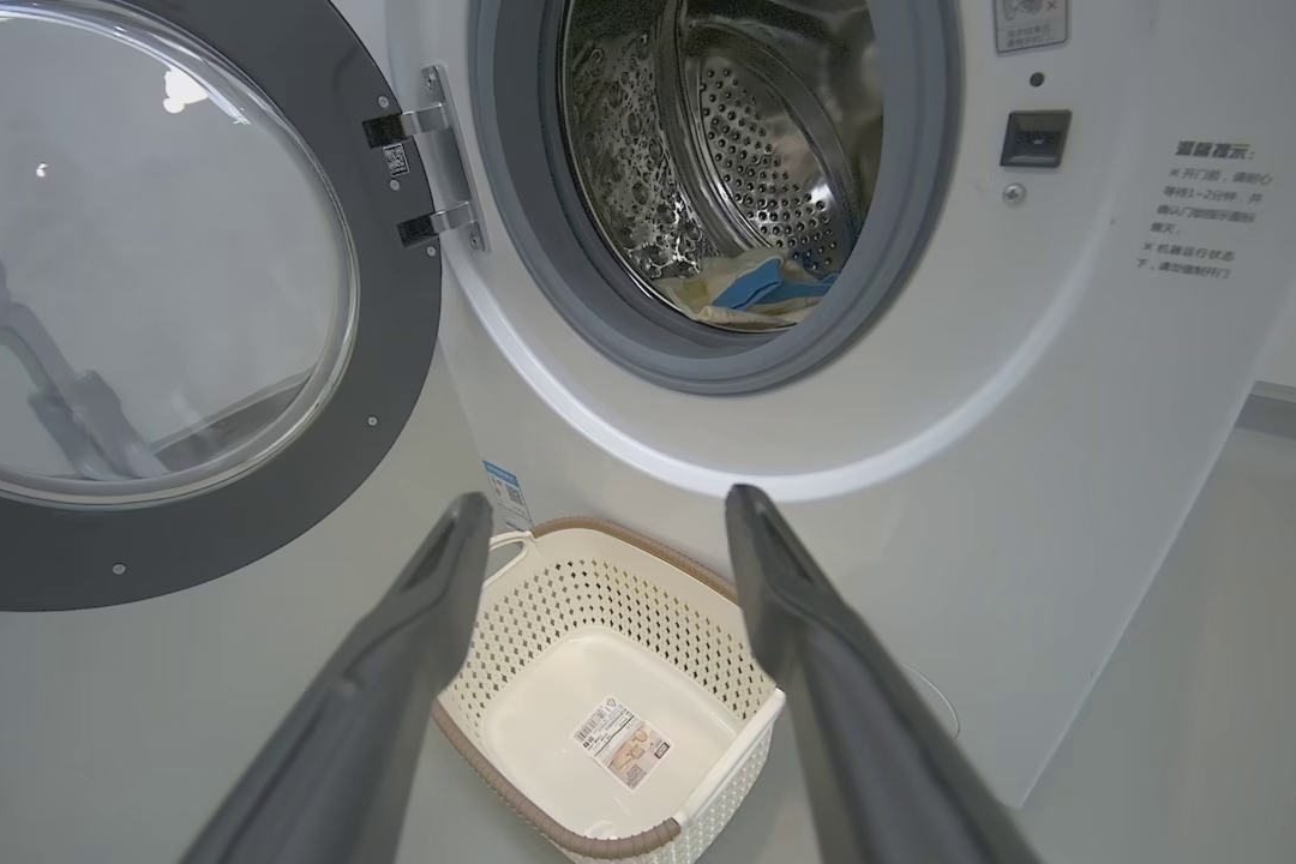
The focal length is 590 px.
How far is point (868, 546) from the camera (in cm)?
37.6
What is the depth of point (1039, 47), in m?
0.216
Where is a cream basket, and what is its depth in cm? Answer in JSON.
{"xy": [609, 628], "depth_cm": 61.9}
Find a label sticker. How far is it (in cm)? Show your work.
Position in the image: (619, 739)
Opposite edges: (590, 716), (653, 768)
Span in the image = sqrt((653 - 590)^2 + (768 - 716)^2) = 82 px
Real span ≈ 7.2 cm
Depth = focal length * real span / span in the image = 590 * 7.2 / 82 = 51.8 cm
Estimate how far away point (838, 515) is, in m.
0.378
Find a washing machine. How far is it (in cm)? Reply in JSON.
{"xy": [187, 217], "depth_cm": 37.3}
